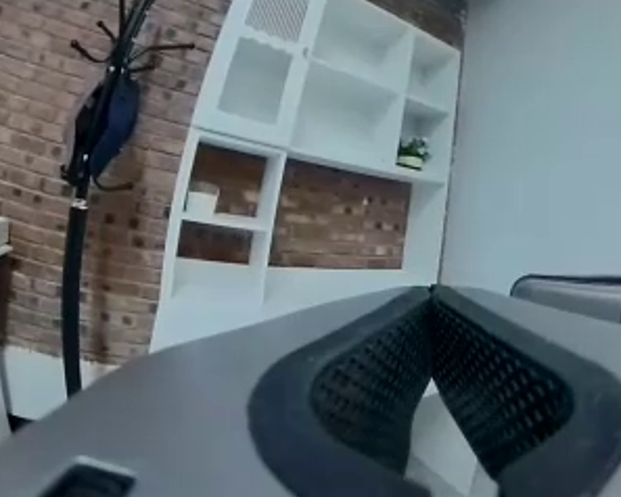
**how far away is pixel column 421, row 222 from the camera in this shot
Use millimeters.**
Roughly 1429 mm from the viewpoint.

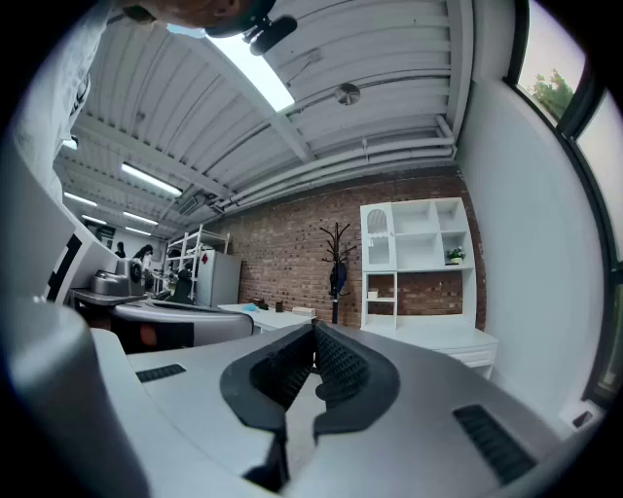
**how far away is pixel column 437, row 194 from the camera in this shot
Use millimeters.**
Roughly 1380 mm from the viewpoint.

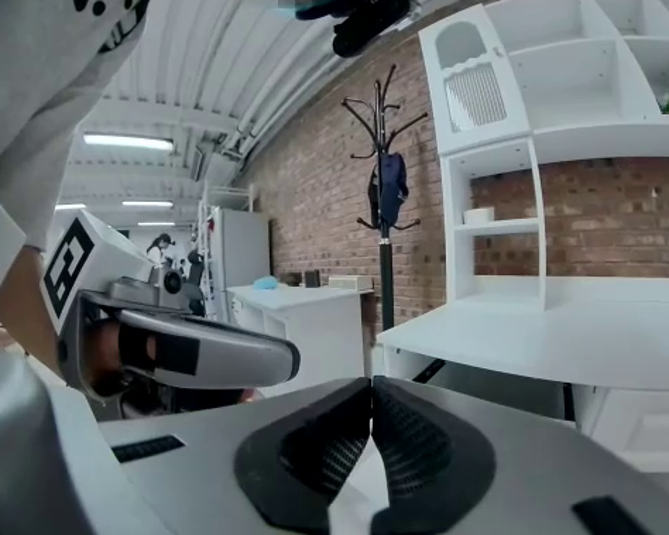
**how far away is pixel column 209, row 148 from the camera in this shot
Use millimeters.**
Roughly 2578 mm from the viewpoint.

